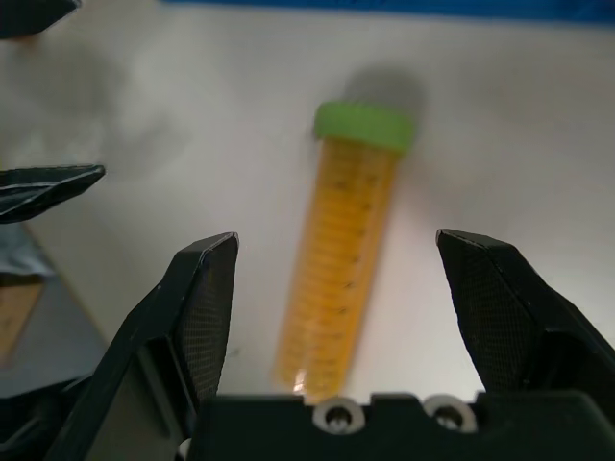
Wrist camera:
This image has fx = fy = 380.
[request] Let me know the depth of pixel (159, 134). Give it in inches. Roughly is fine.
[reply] 8 inches
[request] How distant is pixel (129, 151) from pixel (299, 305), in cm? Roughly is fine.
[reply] 13 centimeters
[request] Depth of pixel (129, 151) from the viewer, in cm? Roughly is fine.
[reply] 20 centimeters
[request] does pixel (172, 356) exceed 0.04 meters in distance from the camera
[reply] Yes
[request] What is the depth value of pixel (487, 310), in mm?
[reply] 77 millimeters
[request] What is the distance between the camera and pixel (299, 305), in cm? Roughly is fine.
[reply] 14 centimeters
